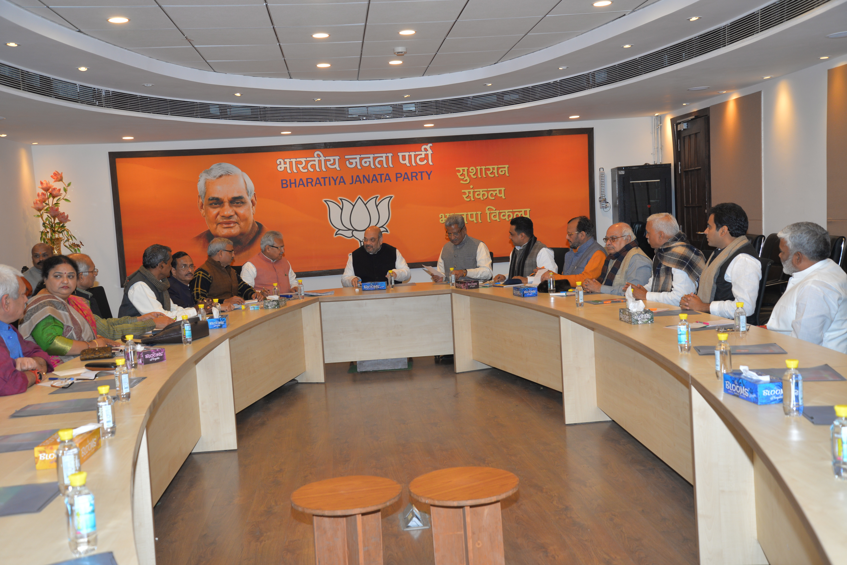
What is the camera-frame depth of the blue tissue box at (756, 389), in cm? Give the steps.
Edges: (722, 382), (782, 394)
Physical span across the view: about 20.7 cm
Span in the image = sqrt((782 - 722)^2 + (394 - 382)^2) = 61 px
Focal length: about 630 px
Depth = focal length * physical span / span in the image = 630 * 20.7 / 61 = 213.8 cm
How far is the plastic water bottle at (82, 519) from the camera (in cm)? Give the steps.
Edges: (76, 472), (85, 555)
Physical span across the view: about 18.6 cm
Span in the image = sqrt((85 - 76)^2 + (555 - 472)^2) = 83 px
Depth = focal length * physical span / span in the image = 630 * 18.6 / 83 = 141.2 cm
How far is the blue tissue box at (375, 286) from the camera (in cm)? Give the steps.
Edges: (361, 286), (386, 285)
Physical span across the view: about 27.4 cm
Span in the image = sqrt((386 - 361)^2 + (286 - 285)^2) = 25 px
Depth = focal length * physical span / span in the image = 630 * 27.4 / 25 = 690.5 cm
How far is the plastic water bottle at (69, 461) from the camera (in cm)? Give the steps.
Edges: (61, 429), (64, 494)
Physical span across the view: about 17.8 cm
Span in the image = sqrt((64 - 61)^2 + (494 - 429)^2) = 65 px
Depth = focal length * physical span / span in the image = 630 * 17.8 / 65 = 172.5 cm
